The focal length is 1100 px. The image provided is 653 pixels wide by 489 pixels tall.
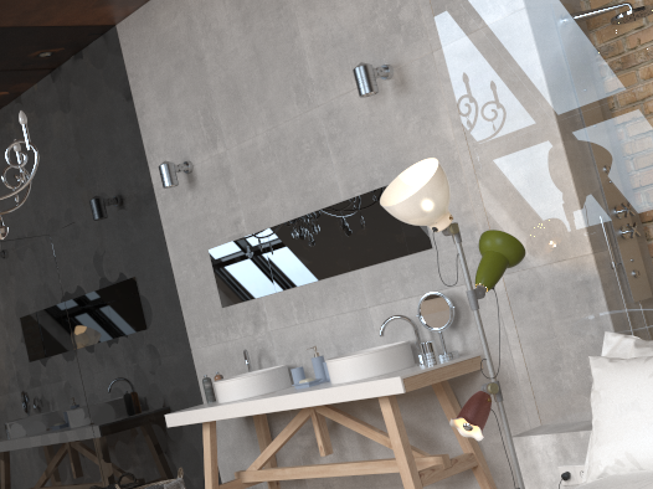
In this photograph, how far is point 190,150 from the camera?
22.8 feet

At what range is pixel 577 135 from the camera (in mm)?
4122

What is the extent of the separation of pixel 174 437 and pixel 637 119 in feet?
13.3

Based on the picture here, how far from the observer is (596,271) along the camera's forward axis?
4.14 m

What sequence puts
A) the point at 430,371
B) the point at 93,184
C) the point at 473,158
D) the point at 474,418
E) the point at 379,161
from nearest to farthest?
the point at 474,418 → the point at 473,158 → the point at 430,371 → the point at 379,161 → the point at 93,184

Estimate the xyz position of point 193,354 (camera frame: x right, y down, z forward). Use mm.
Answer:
(-880, 723, 7220)

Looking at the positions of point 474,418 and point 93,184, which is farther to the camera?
point 93,184

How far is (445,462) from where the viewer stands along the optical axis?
5336mm

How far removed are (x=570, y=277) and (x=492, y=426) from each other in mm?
1432

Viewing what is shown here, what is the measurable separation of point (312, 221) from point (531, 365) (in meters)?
2.06

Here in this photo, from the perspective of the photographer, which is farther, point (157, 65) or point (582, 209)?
point (157, 65)

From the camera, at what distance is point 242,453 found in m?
6.96

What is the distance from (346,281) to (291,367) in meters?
0.76

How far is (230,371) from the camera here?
6943 mm

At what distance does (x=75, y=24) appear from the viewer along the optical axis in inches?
281

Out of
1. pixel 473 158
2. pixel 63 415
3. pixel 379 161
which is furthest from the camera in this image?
pixel 63 415

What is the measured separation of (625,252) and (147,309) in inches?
149

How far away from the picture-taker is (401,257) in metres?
5.73

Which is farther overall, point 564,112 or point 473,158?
point 473,158

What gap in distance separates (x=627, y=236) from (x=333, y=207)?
89.2 inches

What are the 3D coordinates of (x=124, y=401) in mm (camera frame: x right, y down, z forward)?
(-1262, 983, 6831)

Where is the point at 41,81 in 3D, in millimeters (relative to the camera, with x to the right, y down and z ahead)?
(-1822, -1045, 6911)

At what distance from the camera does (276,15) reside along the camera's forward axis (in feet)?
20.3
